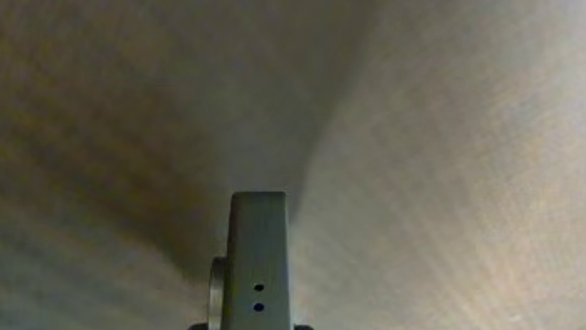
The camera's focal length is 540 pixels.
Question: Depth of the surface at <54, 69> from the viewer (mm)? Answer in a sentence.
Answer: I'd estimate 70 mm.

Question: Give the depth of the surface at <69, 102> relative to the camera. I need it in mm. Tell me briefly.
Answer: Approximately 73 mm.

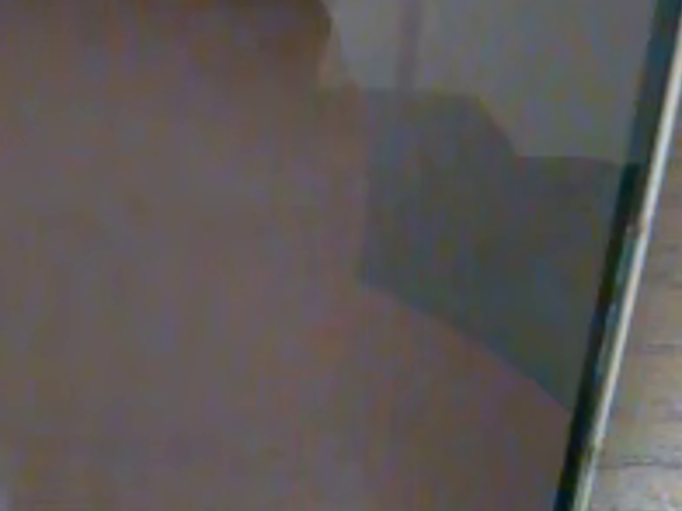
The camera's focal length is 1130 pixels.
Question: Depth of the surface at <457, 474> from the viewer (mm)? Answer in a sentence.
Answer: I'd estimate 84 mm.

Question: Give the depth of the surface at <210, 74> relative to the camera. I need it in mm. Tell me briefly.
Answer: Approximately 70 mm.

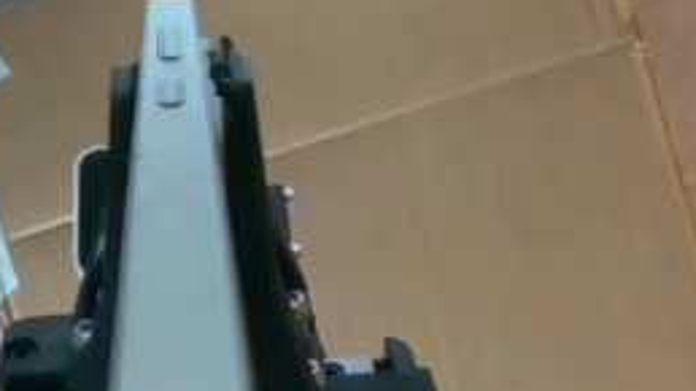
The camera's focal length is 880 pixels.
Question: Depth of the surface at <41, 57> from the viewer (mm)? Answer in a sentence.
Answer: I'd estimate 766 mm.

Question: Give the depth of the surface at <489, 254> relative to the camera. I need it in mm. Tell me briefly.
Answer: Approximately 771 mm.

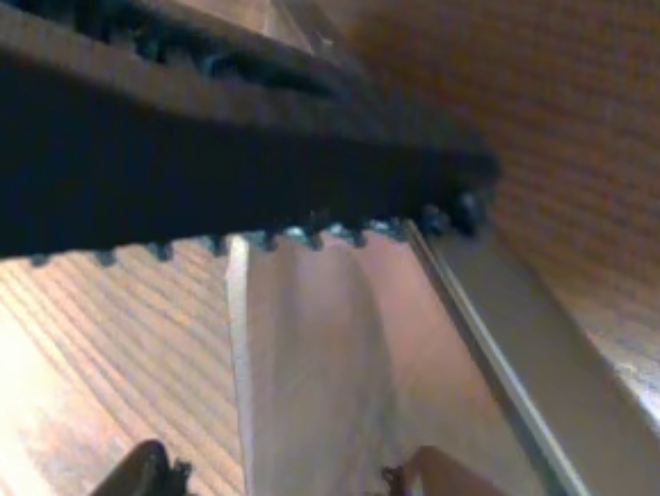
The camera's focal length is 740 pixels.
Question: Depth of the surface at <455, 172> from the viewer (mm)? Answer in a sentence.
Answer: I'd estimate 60 mm.

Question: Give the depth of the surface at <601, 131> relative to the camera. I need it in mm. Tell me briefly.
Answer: Approximately 129 mm.

